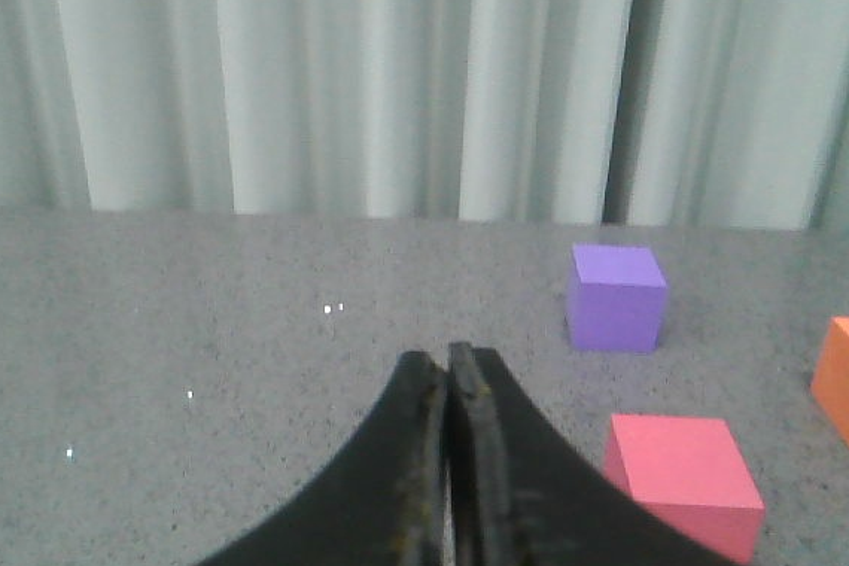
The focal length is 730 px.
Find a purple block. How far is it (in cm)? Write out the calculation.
Position in the image: (617, 294)
Edges: (614, 351), (620, 247)
Span in the image = sqrt((620 - 614)**2 + (351 - 247)**2) = 104 px
Actual span ~ 7.9 cm
Depth = focal length * actual span / span in the image = 730 * 7.9 / 104 = 55.5 cm
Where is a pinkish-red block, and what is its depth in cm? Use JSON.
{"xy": [679, 466], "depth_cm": 35.8}
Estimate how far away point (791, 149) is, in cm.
72.3
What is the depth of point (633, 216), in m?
0.76
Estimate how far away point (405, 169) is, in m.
0.74
